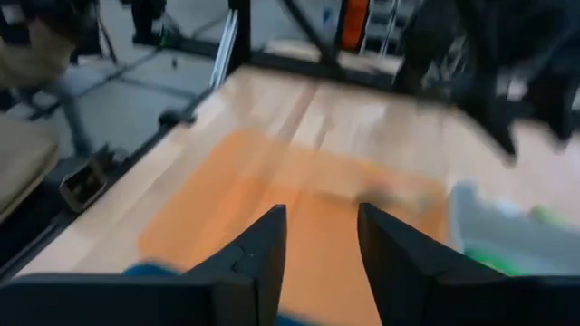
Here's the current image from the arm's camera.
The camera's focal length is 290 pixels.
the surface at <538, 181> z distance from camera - 0.427 meters
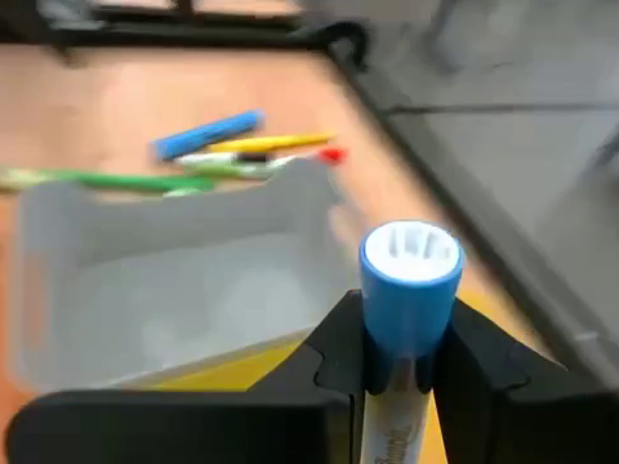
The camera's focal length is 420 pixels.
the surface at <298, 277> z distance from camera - 0.334 meters
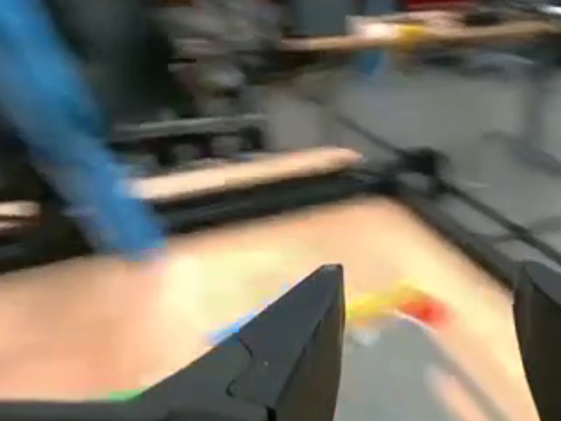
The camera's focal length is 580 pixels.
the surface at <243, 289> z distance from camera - 0.544 meters
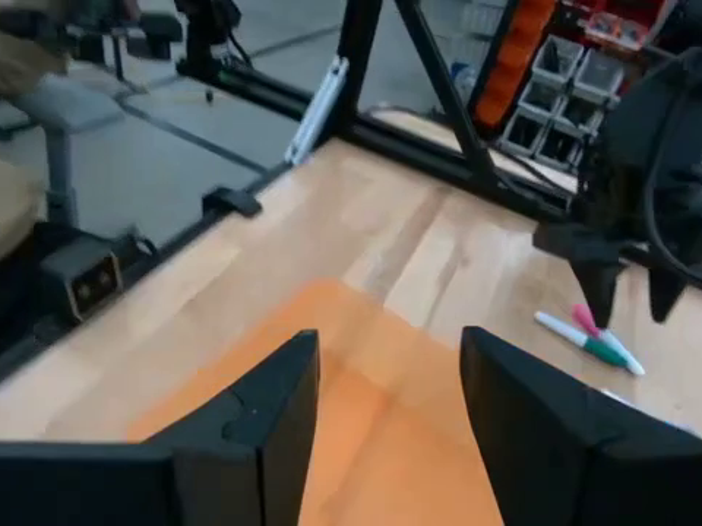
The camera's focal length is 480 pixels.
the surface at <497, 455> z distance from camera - 0.085 meters
